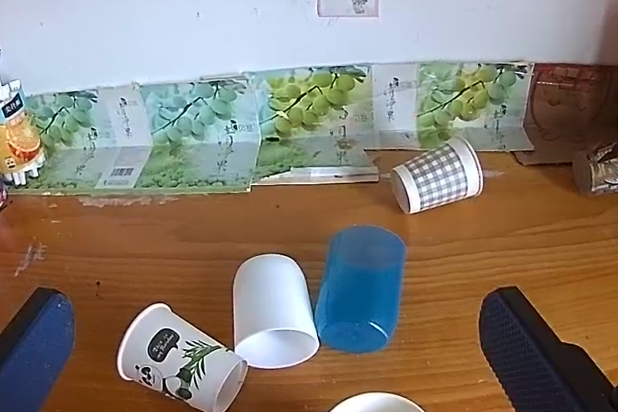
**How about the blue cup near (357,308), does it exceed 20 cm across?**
No

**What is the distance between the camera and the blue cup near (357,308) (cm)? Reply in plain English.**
The blue cup near (357,308) is at a depth of 36.9 cm.

